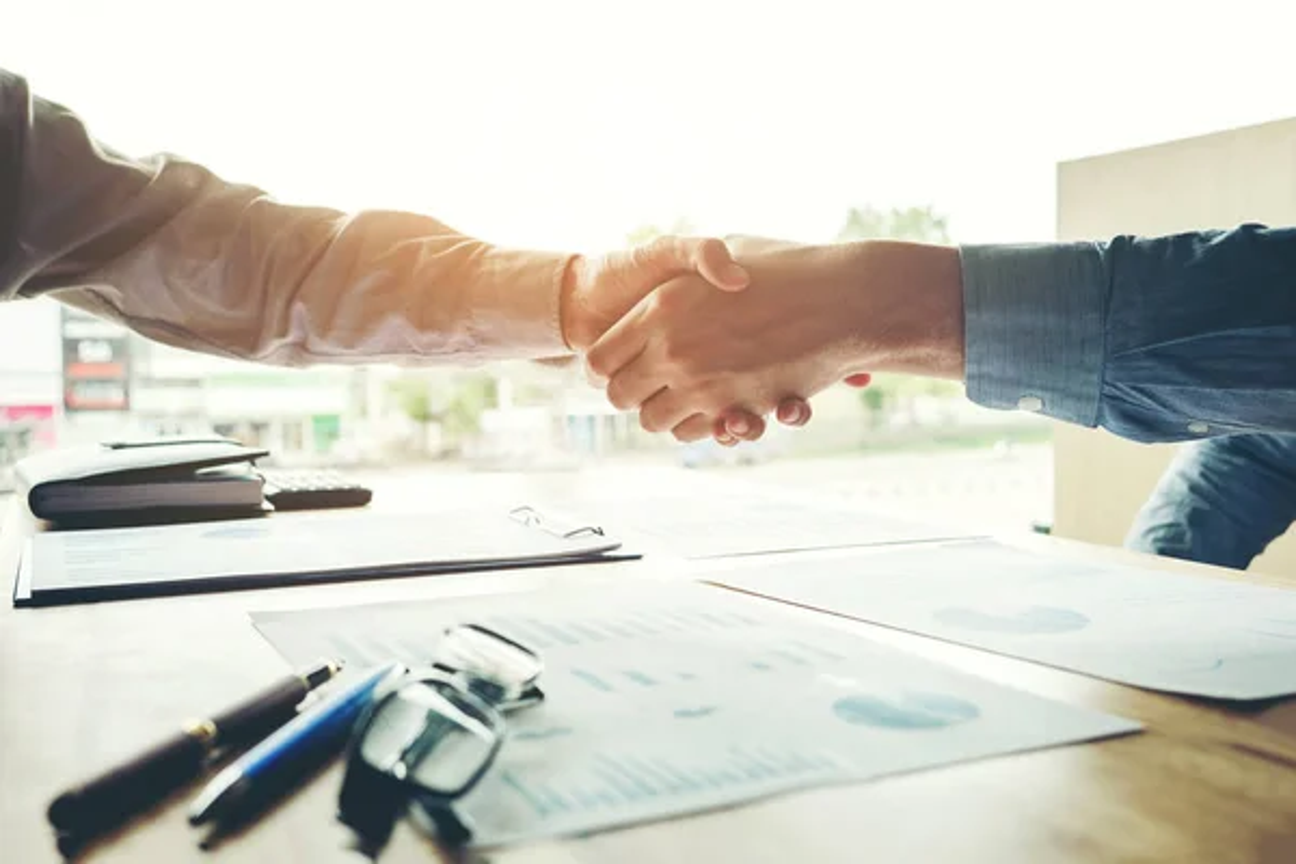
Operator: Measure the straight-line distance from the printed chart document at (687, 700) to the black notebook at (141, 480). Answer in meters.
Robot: 0.590
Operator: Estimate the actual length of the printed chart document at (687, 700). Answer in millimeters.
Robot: 307
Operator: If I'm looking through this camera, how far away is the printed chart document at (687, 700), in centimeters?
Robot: 63.0
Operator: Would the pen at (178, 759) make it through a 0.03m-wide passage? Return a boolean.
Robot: True
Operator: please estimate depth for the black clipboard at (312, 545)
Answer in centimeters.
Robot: 97.8
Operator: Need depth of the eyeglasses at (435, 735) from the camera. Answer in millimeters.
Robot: 541
